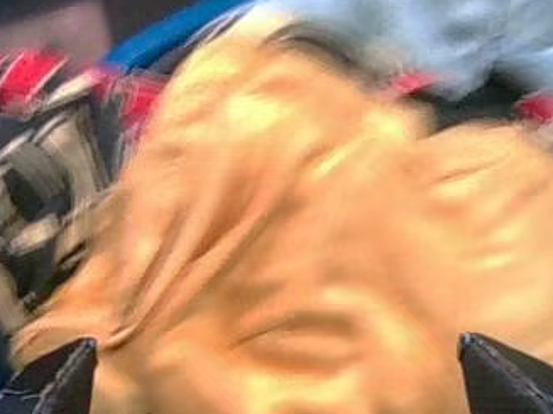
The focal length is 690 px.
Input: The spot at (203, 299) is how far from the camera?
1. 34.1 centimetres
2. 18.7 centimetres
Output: 2
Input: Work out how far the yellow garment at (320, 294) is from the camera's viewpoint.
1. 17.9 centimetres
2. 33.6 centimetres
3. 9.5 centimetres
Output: 1
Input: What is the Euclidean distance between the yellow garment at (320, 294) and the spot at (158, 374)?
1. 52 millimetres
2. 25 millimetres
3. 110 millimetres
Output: 1
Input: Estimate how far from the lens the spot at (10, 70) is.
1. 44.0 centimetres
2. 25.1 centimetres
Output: 2
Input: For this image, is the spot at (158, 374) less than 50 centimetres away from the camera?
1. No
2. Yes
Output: 2
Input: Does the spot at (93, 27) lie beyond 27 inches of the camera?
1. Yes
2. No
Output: 1
